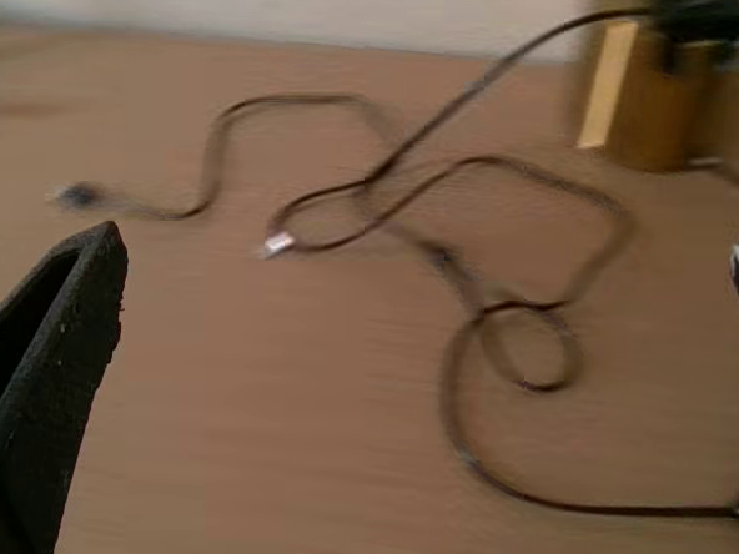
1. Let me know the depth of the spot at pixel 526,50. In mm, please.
619
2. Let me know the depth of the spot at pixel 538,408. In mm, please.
436
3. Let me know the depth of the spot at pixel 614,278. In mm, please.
493
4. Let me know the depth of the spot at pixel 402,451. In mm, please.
421
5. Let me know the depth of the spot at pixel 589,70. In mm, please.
526
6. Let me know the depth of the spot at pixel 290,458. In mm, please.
418
